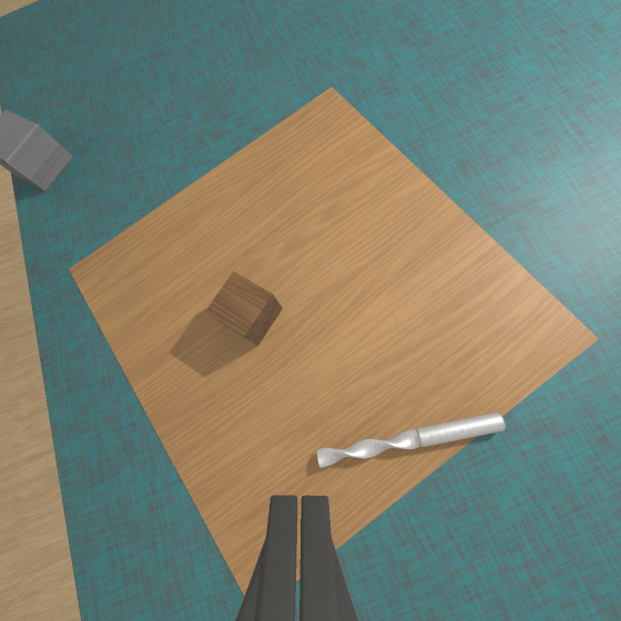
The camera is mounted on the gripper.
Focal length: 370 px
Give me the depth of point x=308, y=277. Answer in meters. Close to 0.290 meters.
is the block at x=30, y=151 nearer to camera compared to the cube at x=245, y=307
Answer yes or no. no
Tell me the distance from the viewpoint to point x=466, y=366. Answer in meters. Somewhere near 0.256 meters.
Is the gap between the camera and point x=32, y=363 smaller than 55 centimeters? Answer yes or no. no
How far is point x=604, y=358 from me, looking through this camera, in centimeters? Its depth is about 24.6 centimeters.
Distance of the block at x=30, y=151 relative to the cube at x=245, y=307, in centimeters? It comes to 25.1 centimeters.
